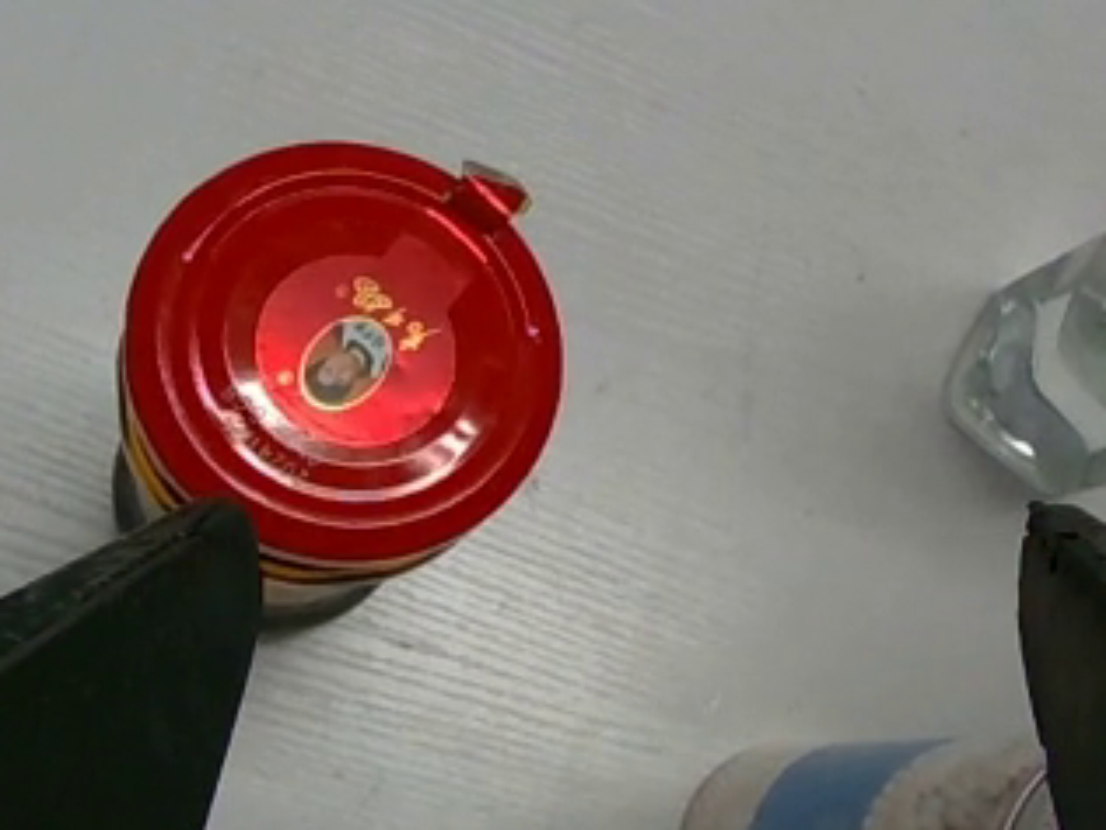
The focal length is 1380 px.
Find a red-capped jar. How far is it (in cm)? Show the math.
Position in the image: (337, 365)
Edges: (119, 375), (557, 389)
Apparent size = sqrt((557 - 119)**2 + (389 - 375)**2) = 438 px
Actual size ~ 6.4 cm
Distance from the camera = focal length * actual size / apparent size = 1380 * 6.4 / 438 = 20.2 cm
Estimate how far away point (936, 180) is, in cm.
42.8
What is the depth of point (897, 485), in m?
0.395
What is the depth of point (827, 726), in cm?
36.6
